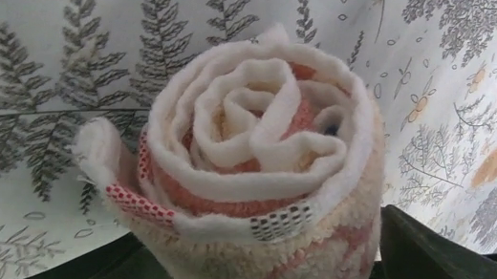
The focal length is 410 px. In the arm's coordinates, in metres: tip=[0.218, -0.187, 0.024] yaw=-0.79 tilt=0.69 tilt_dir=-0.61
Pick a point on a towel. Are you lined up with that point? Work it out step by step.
Towel: at (245, 194)
Going straight down, the gripper lands at: (246, 177)
Error right in the image ≈ -0.029 m
Error up in the image ≈ 0.056 m, after correcting for the viewing angle (in raw pixels, the point is below the landing spot)
Image right, in the arm's axes = (cos(yaw), sin(yaw)) = (cos(-0.79), sin(-0.79)) = (0.704, -0.710)
Image up, in the arm's axes = (-sin(yaw), cos(yaw)) = (0.710, 0.704)
Move = error right × image right + error up × image up = -0.029 × (0.704, -0.710) + 0.056 × (0.710, 0.704) = (0.019, 0.060) m
New position = tip + move = (0.218, -0.187) + (0.019, 0.060) = (0.237, -0.127) m
Length of the move = √(0.019² + 0.060²) = 0.063 m
Lined up (within 0.02 m)? 0.063 ≥ 0.02, so no
